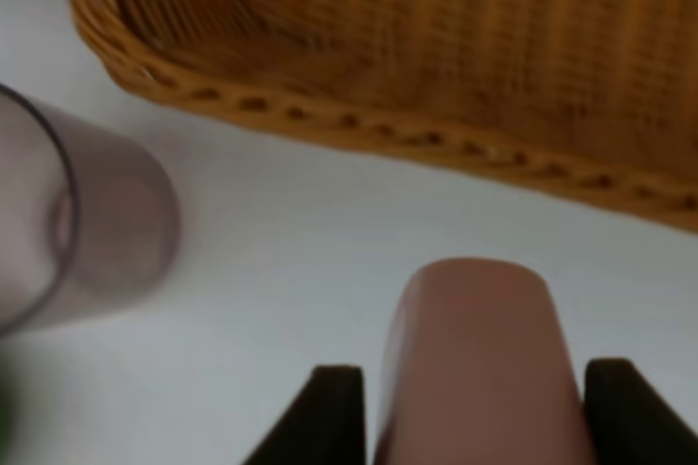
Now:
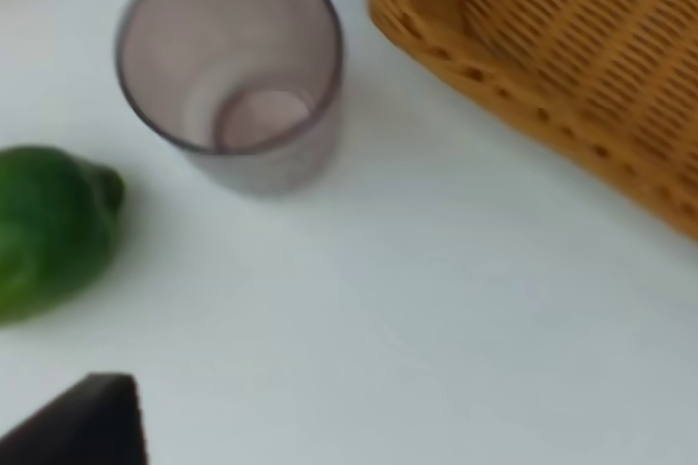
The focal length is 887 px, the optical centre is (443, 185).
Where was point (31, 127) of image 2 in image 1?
out of view
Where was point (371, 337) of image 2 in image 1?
hidden
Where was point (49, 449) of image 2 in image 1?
on the gripper
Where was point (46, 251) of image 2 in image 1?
out of view
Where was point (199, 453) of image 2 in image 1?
out of view
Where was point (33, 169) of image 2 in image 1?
out of view
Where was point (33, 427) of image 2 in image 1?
on the gripper
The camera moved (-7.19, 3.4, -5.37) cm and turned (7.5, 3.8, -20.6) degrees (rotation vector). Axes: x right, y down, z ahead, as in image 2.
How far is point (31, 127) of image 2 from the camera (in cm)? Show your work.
Same point in image 1: out of view, so can't triangulate
Depth by eye ≈ 36.8 cm
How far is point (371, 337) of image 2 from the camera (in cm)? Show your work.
Same point in image 1: hidden, so can't triangulate
Depth by eye ≈ 36.7 cm
